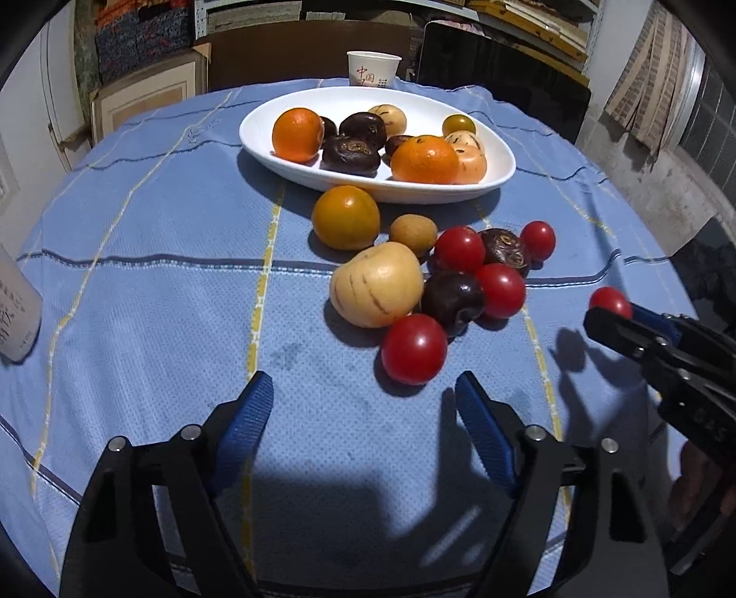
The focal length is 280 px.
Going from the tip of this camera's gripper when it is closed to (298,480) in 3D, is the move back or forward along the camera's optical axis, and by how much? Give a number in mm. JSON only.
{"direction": "back", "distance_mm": 33}

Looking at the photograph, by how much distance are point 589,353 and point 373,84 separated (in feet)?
1.233

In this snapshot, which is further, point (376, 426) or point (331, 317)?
point (331, 317)

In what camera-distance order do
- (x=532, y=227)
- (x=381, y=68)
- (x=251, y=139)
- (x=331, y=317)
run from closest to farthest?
(x=331, y=317), (x=532, y=227), (x=251, y=139), (x=381, y=68)

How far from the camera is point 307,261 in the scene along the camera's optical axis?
158mm

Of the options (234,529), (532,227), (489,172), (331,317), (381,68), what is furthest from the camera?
(381,68)

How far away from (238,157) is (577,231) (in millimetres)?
339

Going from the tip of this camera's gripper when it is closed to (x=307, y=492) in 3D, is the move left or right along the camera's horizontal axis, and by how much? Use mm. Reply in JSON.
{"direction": "left", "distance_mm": 23}

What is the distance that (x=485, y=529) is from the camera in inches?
3.47

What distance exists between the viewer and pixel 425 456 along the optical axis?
0.108 meters

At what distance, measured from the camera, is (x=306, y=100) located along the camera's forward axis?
26.4 centimetres

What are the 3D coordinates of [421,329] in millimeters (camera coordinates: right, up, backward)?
(23, -10, -111)

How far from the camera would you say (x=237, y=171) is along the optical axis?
20.4cm

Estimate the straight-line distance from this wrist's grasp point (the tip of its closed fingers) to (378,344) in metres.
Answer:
0.017

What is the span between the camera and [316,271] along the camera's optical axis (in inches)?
6.10

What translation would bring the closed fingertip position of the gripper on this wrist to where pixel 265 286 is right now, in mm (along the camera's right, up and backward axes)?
(-53, 44, -16)

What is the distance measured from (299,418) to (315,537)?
5.4 centimetres

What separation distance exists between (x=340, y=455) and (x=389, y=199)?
0.143 m

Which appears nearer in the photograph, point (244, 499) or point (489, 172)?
point (244, 499)

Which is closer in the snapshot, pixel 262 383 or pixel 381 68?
pixel 262 383

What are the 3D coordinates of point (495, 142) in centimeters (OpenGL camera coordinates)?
(13.8, 16.7, -23.6)

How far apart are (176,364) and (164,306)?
0.038m

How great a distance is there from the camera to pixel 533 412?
0.399 feet

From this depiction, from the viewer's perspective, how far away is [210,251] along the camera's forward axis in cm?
15.6

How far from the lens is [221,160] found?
21.5cm

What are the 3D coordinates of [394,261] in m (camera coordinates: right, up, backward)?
(0.013, 0.017, -0.117)

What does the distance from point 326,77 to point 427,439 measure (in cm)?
125.9
